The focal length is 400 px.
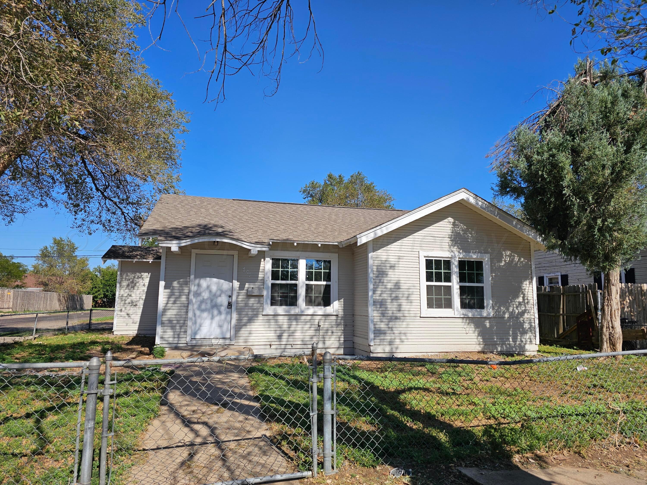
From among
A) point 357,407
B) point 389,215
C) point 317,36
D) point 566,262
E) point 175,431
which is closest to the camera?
point 317,36

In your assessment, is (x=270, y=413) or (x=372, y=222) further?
(x=372, y=222)

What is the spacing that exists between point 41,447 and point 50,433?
1.18ft

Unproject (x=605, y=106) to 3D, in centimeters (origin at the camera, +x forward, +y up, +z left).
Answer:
(1007, 344, -713)

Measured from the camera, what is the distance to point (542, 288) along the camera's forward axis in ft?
51.2

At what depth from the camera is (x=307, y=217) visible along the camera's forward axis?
13.4 meters

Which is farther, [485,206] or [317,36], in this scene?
[485,206]

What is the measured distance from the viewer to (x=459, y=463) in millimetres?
4094

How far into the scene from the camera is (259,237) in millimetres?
11070

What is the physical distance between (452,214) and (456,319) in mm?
2917

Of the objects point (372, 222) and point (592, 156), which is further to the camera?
point (372, 222)

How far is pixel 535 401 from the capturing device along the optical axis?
6.18m

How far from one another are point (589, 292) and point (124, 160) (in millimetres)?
14444

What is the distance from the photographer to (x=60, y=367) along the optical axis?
3.29 meters

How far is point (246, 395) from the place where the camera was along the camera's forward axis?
6.49m

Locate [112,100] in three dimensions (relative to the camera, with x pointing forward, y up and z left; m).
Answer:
(10.19, 3.64, 5.41)

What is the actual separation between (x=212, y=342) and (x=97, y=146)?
6.01m

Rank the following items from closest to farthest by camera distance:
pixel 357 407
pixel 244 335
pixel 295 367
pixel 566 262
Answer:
1. pixel 357 407
2. pixel 295 367
3. pixel 244 335
4. pixel 566 262

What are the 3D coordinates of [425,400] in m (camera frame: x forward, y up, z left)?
(6.26, -2.49, -1.60)

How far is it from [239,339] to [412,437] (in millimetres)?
6669

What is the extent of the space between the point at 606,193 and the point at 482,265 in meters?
3.43

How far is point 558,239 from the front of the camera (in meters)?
11.1

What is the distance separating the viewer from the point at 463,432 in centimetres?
481
